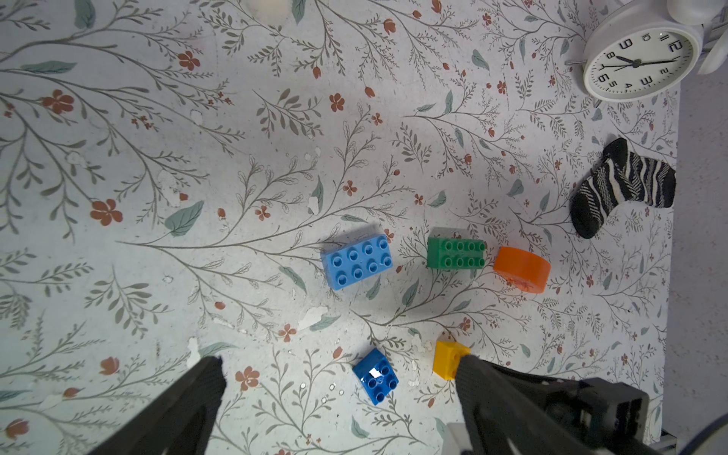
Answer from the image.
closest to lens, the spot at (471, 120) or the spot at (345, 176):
the spot at (345, 176)
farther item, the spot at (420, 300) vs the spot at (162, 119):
the spot at (420, 300)
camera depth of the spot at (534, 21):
34.9 cm
